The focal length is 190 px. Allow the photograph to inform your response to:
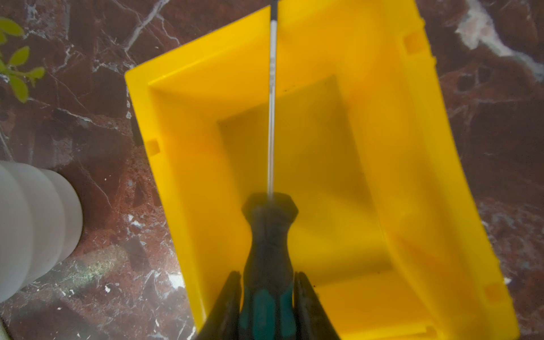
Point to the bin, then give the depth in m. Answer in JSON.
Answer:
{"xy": [412, 147], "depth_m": 0.078}

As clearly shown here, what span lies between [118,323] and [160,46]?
0.248 m

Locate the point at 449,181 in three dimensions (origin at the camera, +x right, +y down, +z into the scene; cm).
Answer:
(6.5, 0.4, 6.8)

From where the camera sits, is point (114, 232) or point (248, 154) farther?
point (114, 232)

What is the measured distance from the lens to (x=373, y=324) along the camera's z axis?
0.115 metres

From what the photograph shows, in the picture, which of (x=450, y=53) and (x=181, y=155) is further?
(x=450, y=53)

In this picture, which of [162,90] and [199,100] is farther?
[199,100]

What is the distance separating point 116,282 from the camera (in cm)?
18.5

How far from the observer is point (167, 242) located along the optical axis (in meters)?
0.175

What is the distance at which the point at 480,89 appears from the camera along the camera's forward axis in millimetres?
131

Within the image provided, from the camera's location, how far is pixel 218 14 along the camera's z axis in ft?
0.523

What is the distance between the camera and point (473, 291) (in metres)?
0.069

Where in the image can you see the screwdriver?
[269, 230]

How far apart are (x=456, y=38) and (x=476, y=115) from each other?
0.052 metres

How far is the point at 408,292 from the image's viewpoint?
0.122 meters

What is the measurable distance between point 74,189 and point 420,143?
27.7 centimetres

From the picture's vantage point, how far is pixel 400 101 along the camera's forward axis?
0.078m

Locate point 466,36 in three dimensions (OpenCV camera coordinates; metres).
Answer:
(0.138, -0.087, 0.131)

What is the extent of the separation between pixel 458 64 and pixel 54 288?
405 mm
